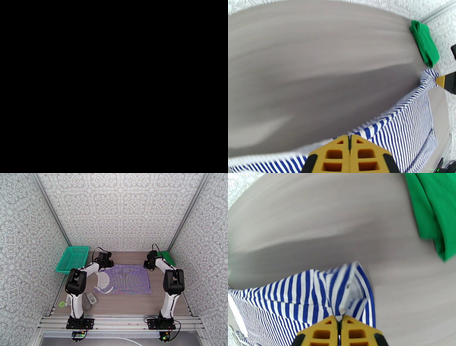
Query: How much distance separates the camera from the green shirt seen at (x=424, y=44)? Report lengths in cm. Digits only.
Result: 37.2
Query: From this vantage point, how far off is the spot at (x=411, y=115)? Report lengths in cm. Digits only.
Result: 27.4
Query: Would the spot at (x=329, y=64) be more than 40 centimeters from the camera in this shot?
Result: no
